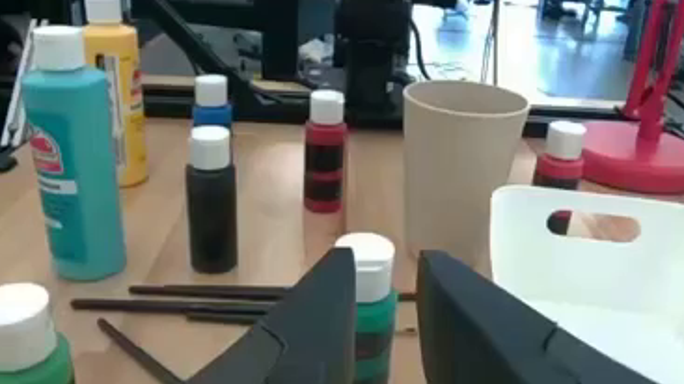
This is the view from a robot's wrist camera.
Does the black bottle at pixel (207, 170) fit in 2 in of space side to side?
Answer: Yep.
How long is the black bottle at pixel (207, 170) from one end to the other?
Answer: ~4.0 in.
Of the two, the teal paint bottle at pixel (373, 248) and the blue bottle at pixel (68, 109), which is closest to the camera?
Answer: The teal paint bottle.
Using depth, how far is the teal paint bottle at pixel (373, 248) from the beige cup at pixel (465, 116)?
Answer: ~6.4 in.
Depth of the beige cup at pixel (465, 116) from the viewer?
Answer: ~15.8 in.
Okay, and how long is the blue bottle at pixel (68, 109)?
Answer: ~6.4 in.
